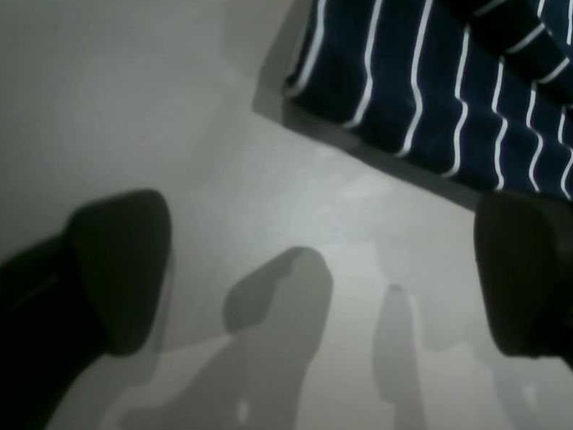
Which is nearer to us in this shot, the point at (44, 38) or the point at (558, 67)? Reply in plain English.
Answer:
It's the point at (44, 38).
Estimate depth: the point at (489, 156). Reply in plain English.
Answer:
I'd say 7.2 in.
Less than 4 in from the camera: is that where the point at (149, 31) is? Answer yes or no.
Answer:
no
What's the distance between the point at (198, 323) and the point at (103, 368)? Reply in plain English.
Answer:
Just about 1.2 in.
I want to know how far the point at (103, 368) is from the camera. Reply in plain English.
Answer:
5.0 in or so.
